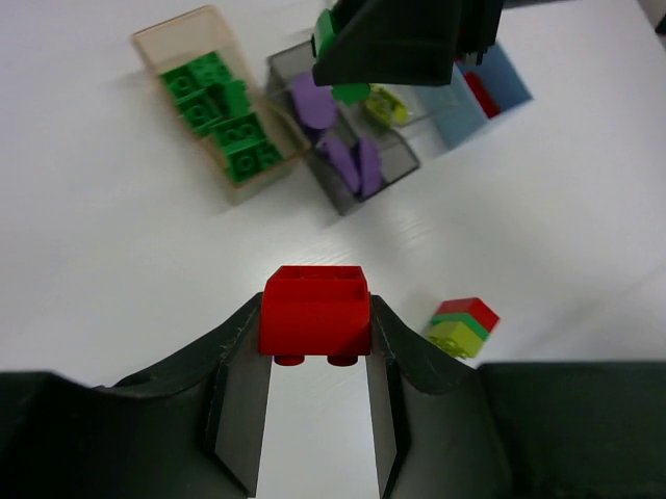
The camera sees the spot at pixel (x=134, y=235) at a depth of 372 millimetres.
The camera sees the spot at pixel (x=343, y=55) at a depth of 231 millimetres.
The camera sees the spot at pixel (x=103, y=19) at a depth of 402 millimetres.
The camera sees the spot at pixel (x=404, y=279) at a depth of 436 millimetres.
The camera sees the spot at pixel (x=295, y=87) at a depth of 406 millimetres.
